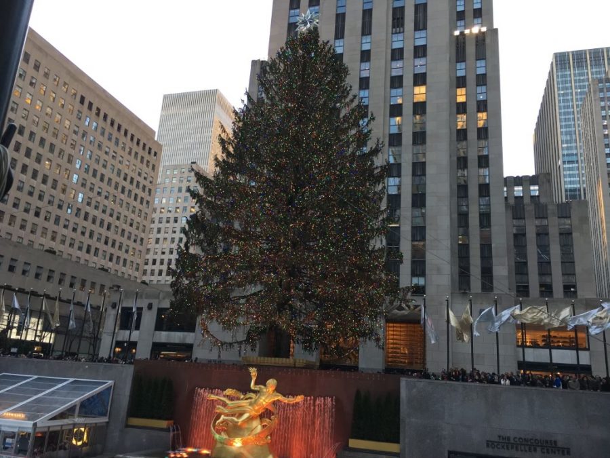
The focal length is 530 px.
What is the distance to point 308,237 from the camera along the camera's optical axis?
3077 centimetres

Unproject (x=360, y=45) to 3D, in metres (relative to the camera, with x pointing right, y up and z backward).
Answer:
(6.21, 20.58, -59.78)

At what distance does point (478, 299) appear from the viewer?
45156 millimetres

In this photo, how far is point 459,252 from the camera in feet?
197

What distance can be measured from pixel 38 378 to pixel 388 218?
22.8 m

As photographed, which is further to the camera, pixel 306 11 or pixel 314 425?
pixel 306 11

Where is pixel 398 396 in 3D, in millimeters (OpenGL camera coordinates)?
(4666, -8322, -26422)

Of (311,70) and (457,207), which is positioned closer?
(311,70)

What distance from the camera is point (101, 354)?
56.2 metres

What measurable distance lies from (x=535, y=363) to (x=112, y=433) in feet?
116

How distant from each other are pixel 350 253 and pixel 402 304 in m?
6.80

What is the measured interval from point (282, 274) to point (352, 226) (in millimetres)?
5213

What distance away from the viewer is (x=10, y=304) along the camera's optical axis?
64000 mm

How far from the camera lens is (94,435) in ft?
91.3

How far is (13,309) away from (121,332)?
50.2 ft

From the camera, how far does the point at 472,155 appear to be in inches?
2421

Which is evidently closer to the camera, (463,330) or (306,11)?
(463,330)

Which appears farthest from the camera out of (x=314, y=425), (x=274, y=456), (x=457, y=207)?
(x=457, y=207)

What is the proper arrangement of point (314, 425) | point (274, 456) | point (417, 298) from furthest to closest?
1. point (417, 298)
2. point (314, 425)
3. point (274, 456)

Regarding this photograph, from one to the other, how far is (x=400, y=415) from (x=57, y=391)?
702 inches

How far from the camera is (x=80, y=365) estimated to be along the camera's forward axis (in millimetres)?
30906

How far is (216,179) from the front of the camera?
33.8 meters

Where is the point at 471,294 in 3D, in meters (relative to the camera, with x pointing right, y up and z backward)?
(13.93, -5.45, -44.50)
